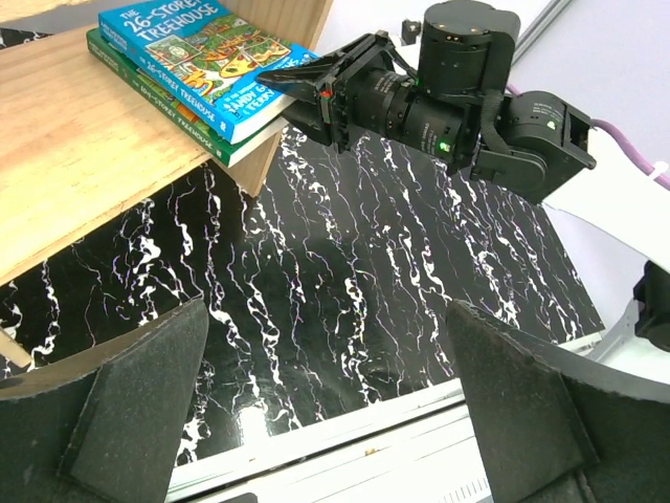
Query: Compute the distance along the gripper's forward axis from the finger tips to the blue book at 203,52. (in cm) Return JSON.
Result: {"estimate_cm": 34.1}
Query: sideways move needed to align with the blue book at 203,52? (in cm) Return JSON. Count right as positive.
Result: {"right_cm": -13.6}
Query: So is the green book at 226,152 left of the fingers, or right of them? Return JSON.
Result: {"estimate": "left"}
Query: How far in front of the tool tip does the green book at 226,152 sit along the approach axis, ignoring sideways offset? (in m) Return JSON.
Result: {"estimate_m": 0.263}
